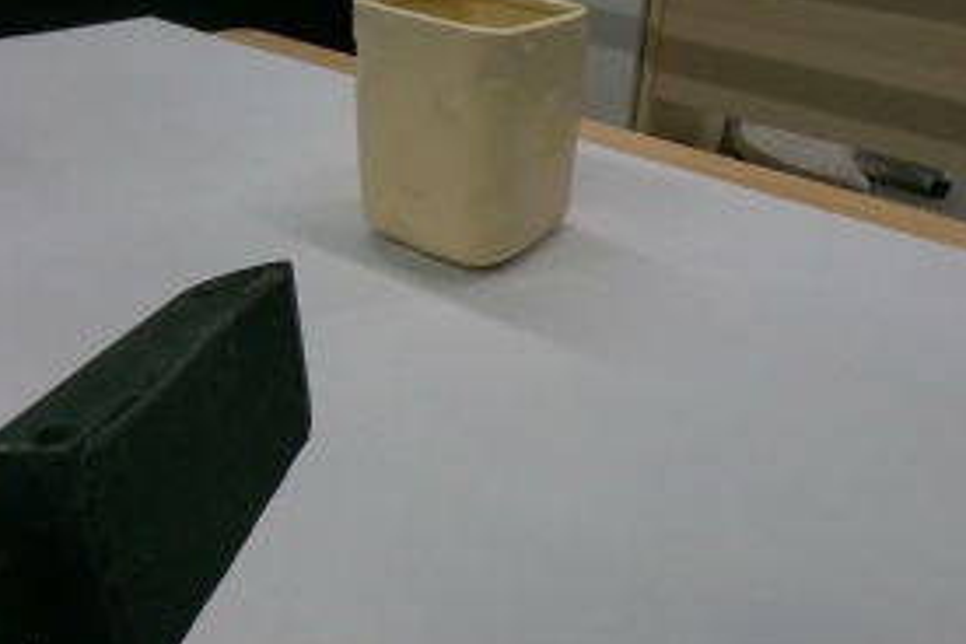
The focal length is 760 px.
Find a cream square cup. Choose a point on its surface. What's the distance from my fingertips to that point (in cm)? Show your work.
Where the fingertips would meet: at (653, 285), depth ~ 11.2 cm
Cream square cup: at (474, 47), depth ~ 28.6 cm
Ahead = object depth - fingertip depth = 28.6 - 11.2 = 17.4 cm
Right of the fingertips ~ -5.4 cm
Down from the fingertips ~ -7.9 cm
Straight-line distance = sqrt(ahead**2 + right**2 + down**2) = sqrt(17.4**2 + (-5.4)**2 + (-7.9)**2) = 19.9 cm
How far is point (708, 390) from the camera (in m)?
0.28
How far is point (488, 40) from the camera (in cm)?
28.5
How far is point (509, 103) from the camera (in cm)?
30.1
